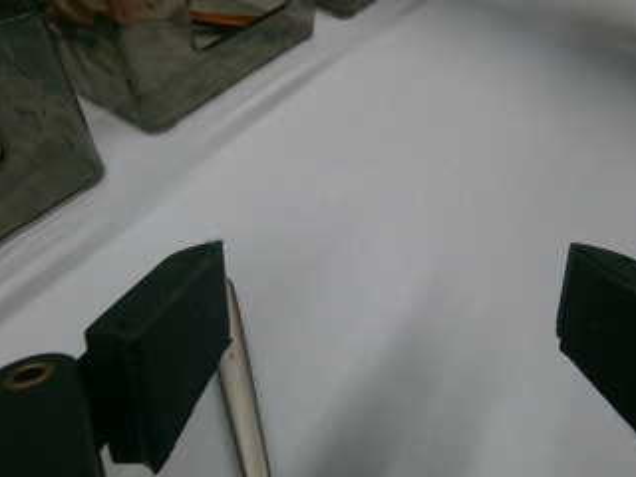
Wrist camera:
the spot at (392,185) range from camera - 0.22 metres
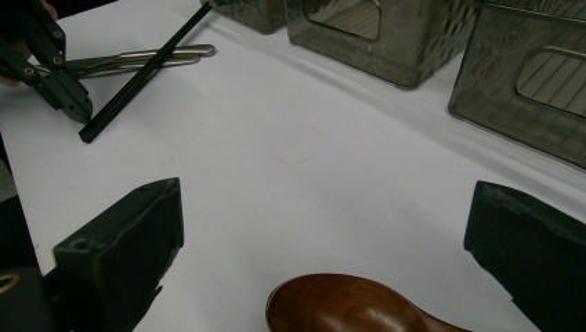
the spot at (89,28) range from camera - 0.42 metres
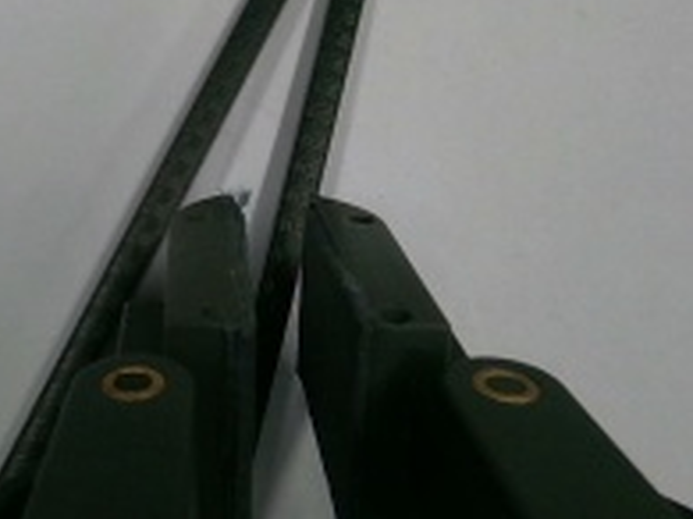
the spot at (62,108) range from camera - 0.12 metres
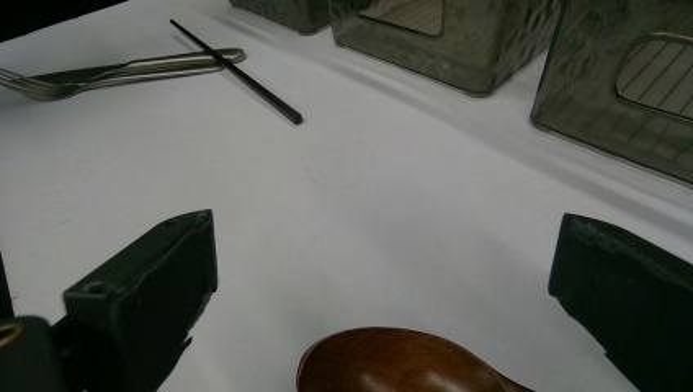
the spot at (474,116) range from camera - 0.21 metres
